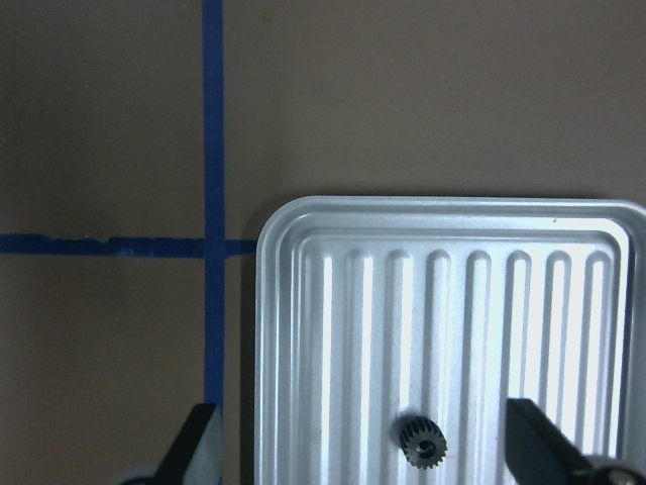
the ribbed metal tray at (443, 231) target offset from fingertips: Right: 4.7 cm, then up: 5.4 cm, then forward: 8.1 cm.
